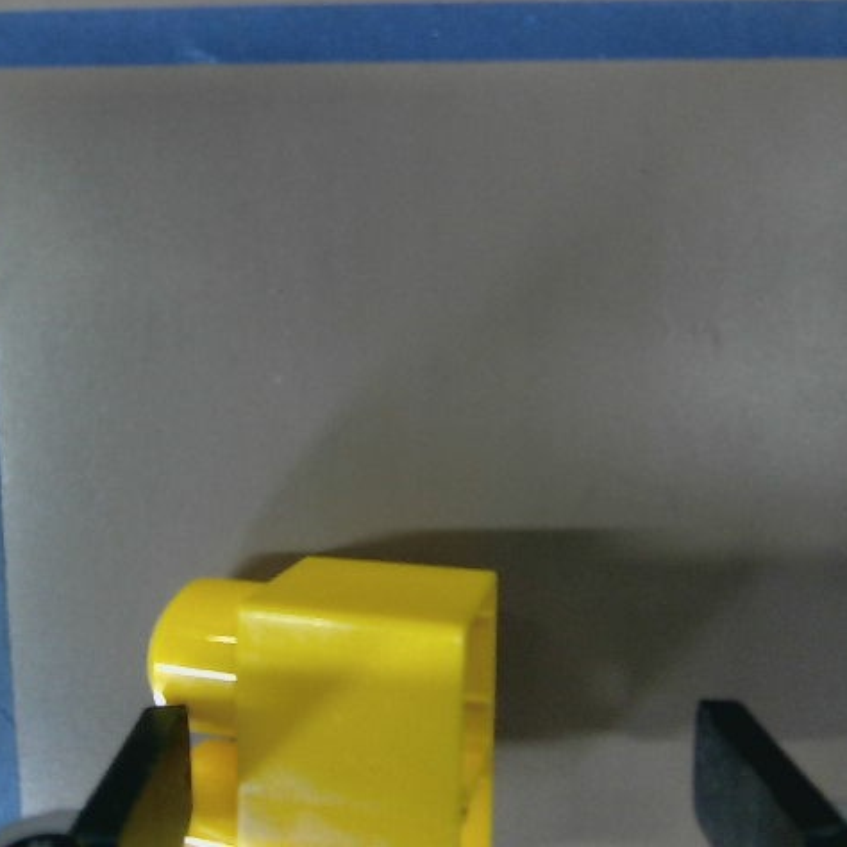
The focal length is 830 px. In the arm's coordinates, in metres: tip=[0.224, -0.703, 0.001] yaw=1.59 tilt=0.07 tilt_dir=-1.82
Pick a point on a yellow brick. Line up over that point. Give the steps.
Yellow brick: at (345, 706)
Where the gripper would land: (449, 718)
Error right in the image: about -0.017 m
Error up in the image: about 0.015 m
Image right, in the arm's axes = (cos(yaw), sin(yaw)) = (cos(1.59), sin(1.59)) = (-0.019, 1.000)
Image up, in the arm's axes = (-sin(yaw), cos(yaw)) = (-1.000, -0.019)
Move = error right * image right + error up * image up = -0.017 * (-0.019, 1.000) + 0.015 * (-1.000, -0.019) = (-0.015, -0.017) m
New position = tip + move = (0.224, -0.703) + (-0.015, -0.017) = (0.209, -0.720) m
Length of the move = sqrt((-0.015)^2 + (-0.017)^2) = 0.023 m
Lined up before the move (within 0.02 m)? 0.023 >= 0.02, so no
